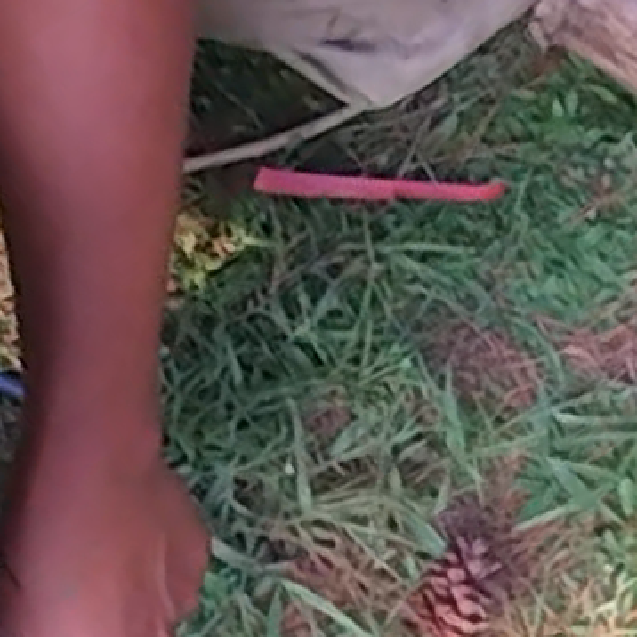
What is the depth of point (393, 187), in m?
0.750
